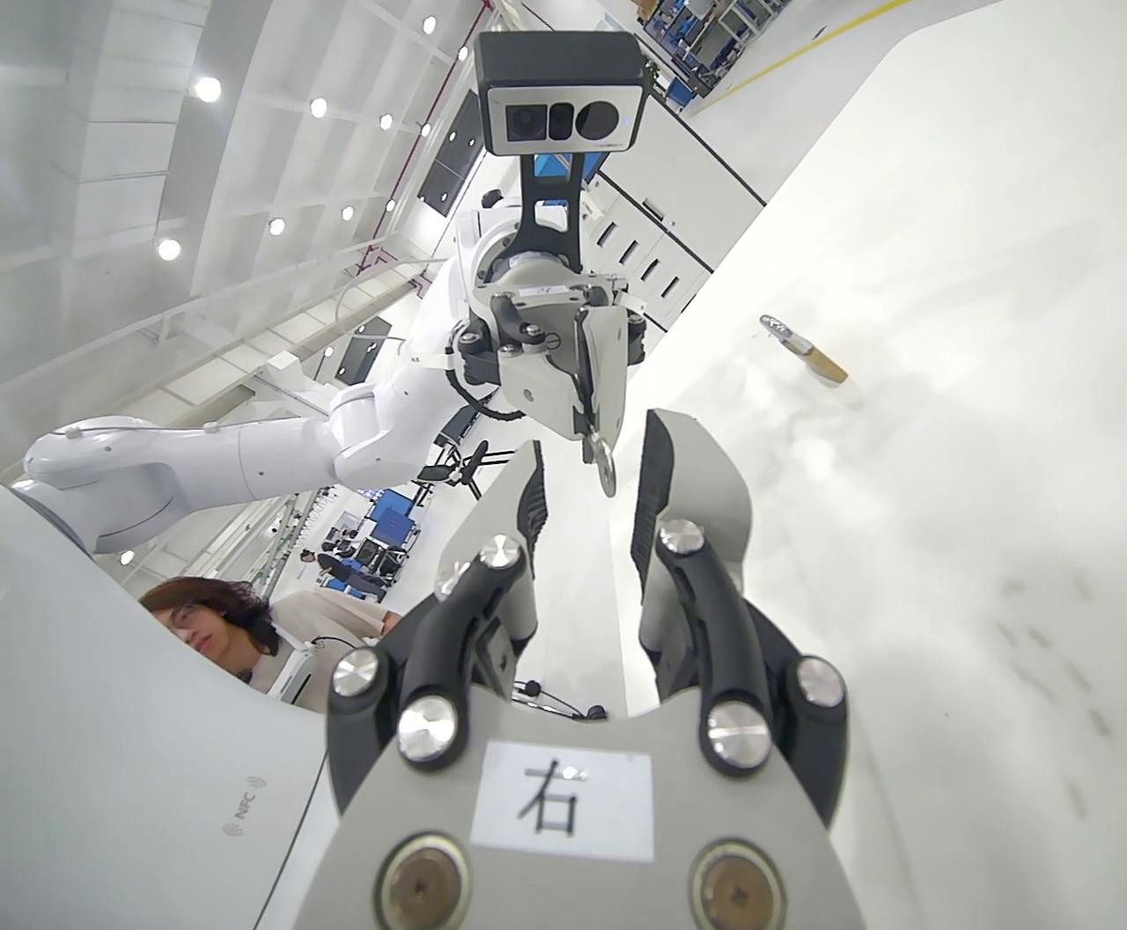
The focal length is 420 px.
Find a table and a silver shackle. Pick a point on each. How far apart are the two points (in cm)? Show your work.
Table: pixel (924, 264), depth ~ 25.6 cm
Silver shackle: pixel (806, 349), depth ~ 26.6 cm
Difference across the image ~ 9.4 cm
Depth difference = 26.6 - 25.6 = 1.0 cm
Distance = sqrt(difference across the image**2 + depth difference**2) = sqrt(9.4**2 + 1.0**2) = 9.5 cm
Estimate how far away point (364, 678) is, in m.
0.068
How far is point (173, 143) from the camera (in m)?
2.919
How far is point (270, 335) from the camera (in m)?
5.119
